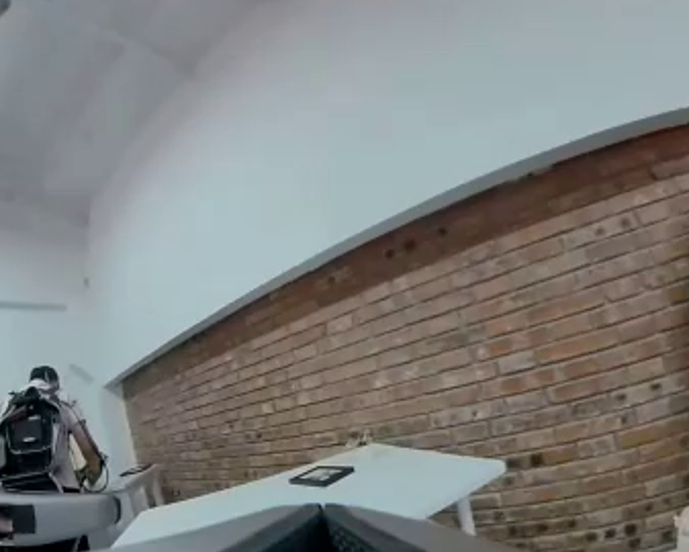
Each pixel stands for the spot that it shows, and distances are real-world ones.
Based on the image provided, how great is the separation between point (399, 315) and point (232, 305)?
719 mm

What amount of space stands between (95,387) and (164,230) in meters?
1.437

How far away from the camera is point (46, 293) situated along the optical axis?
6.231 ft

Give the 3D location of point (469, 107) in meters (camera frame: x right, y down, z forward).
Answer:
(0.374, -0.527, 0.901)

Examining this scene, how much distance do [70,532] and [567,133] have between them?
1163 mm

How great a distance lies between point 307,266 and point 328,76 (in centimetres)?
78.2

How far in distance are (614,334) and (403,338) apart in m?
0.636

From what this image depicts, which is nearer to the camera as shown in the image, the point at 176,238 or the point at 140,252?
the point at 176,238

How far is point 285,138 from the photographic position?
1.252m

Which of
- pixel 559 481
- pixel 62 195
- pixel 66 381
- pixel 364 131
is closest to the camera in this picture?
pixel 559 481

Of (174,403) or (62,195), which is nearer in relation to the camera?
(174,403)

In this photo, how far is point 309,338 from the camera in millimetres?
1182

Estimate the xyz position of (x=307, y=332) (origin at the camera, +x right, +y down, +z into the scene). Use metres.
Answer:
(-0.145, 0.218, 1.193)

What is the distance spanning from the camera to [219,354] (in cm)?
143.4

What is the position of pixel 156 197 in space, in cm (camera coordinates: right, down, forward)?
(-113.2, -52.9, 174.5)

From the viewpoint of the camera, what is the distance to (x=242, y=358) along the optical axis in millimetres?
1348

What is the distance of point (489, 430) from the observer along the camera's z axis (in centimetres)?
79.9

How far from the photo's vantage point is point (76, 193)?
2.313 metres

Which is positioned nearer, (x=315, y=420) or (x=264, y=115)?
(x=315, y=420)

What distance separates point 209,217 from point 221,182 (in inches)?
6.77

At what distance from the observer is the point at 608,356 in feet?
2.273

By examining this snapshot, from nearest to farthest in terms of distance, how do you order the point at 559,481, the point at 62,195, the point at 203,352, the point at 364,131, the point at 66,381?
the point at 559,481 < the point at 364,131 < the point at 203,352 < the point at 66,381 < the point at 62,195

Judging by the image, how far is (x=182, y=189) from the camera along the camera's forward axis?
5.213 feet
